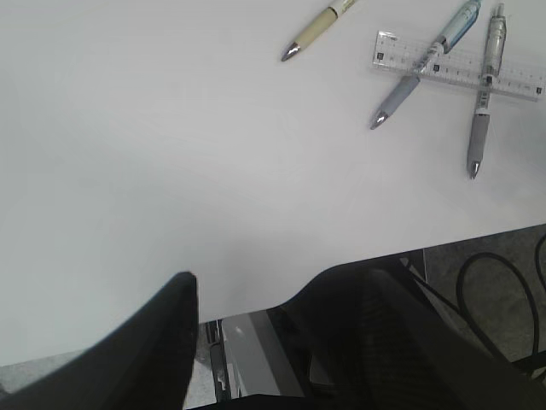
**Question:** Is the surface at (81, 19) nearer the camera than the surface at (439, 229), or is it the reverse?
**Answer:** surface at (81, 19)

**Question:** Is the surface at (51, 393) nearer the camera than the surface at (87, 276), or is it the reverse?
**Answer:** surface at (51, 393)

**Question:** need distance the surface at (87, 276) to the surface at (81, 19)
(Unit: millimeters) A rough figure will do. Digits only.
**Answer:** 188

